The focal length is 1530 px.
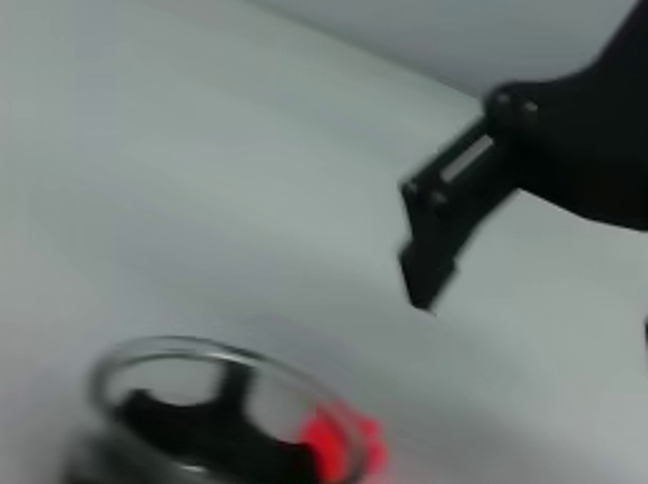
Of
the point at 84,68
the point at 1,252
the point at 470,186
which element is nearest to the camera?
the point at 470,186

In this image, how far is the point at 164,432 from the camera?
0.404 meters

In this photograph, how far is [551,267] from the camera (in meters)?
0.720

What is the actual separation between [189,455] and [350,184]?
35.0 cm

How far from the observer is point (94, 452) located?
0.397m

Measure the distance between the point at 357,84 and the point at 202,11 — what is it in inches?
4.47

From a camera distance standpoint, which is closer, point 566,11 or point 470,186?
point 470,186

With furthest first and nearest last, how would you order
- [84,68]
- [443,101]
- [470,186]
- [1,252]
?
[443,101], [84,68], [1,252], [470,186]

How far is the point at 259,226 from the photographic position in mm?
651

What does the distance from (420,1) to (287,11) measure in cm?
8.9

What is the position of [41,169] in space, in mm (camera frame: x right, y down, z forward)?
(-118, -30, 636)

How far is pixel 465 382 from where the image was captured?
0.581 meters

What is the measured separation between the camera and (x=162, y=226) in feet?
2.032

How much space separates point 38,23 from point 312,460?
1.479 ft

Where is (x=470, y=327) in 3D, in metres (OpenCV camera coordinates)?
(0.059, 0.034, 0.628)

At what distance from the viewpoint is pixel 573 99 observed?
45.7 cm

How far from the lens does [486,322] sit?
0.638 metres

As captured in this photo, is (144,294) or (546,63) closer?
(144,294)

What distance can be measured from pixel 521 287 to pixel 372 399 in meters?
0.160

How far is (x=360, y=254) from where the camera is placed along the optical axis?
0.661 m

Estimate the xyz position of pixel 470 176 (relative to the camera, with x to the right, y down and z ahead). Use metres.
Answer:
(0.044, -0.020, 0.461)

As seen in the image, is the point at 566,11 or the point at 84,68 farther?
the point at 566,11
